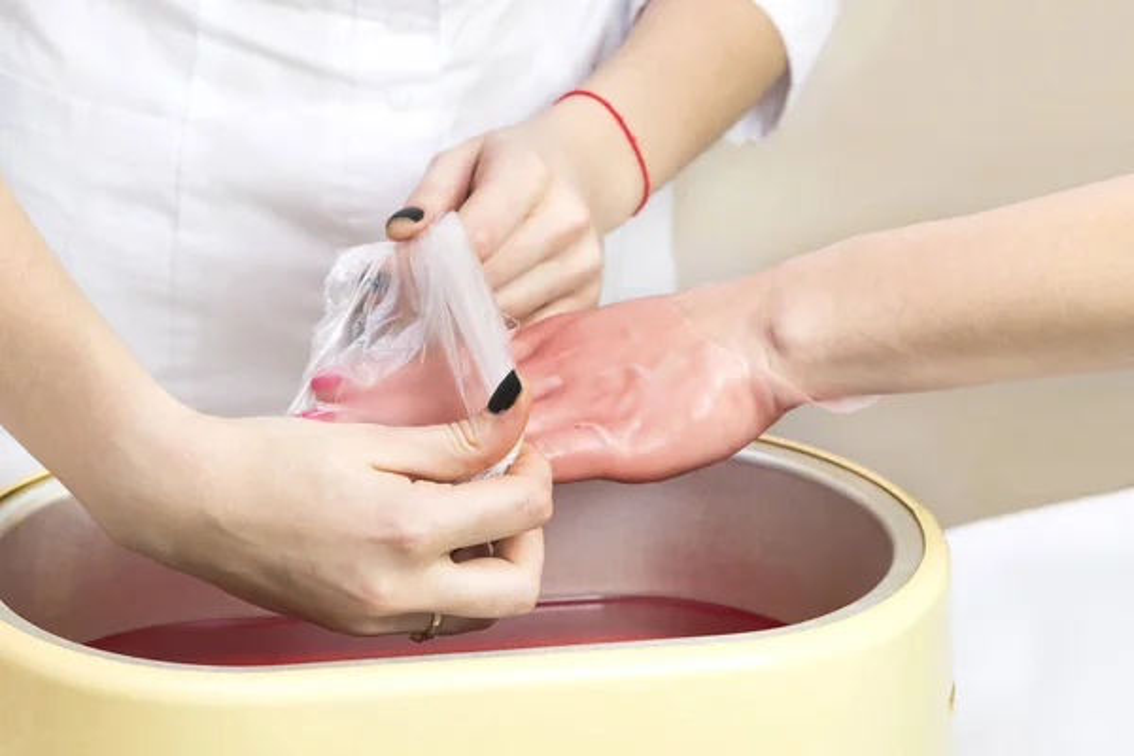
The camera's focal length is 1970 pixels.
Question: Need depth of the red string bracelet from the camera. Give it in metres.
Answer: 0.753 meters

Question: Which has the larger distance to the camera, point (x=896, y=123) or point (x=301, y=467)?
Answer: point (x=896, y=123)

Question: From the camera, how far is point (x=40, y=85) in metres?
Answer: 0.713 meters

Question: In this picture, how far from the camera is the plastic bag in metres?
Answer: 0.632 meters

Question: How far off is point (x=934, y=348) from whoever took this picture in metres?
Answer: 0.630 meters

